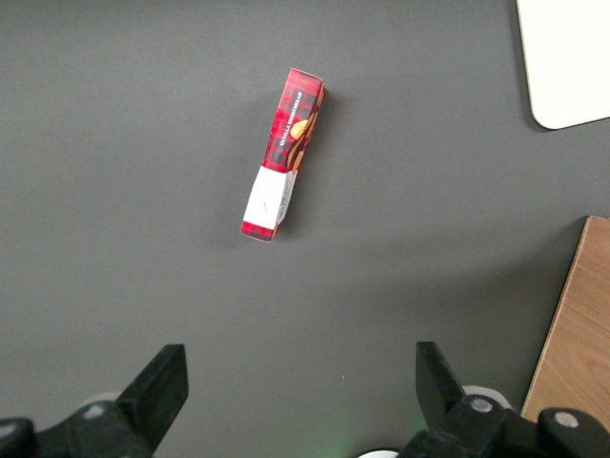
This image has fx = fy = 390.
<question>For alignment with the box at (x=283, y=153), how should the TCP move sideways and vertically in the tool frame? Round it.</question>
<answer>4 centimetres to the left and 8 centimetres up, then it's aligned.</answer>
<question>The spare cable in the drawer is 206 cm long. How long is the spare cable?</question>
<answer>The spare cable is 206 cm long.</answer>
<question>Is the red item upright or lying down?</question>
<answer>Lying down</answer>
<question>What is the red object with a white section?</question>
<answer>It is a small, narrow box.</answer>
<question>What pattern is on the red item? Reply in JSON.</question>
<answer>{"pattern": "plaid"}</answer>
